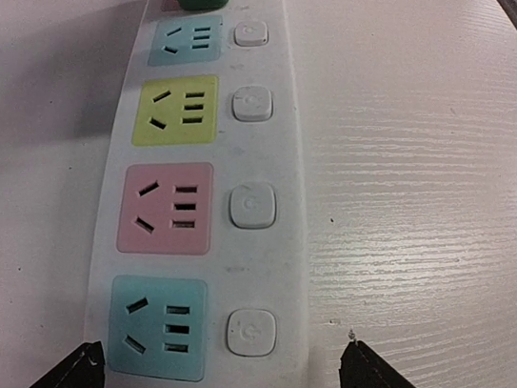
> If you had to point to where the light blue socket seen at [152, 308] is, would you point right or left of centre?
Left.
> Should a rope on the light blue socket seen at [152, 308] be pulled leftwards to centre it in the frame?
No.
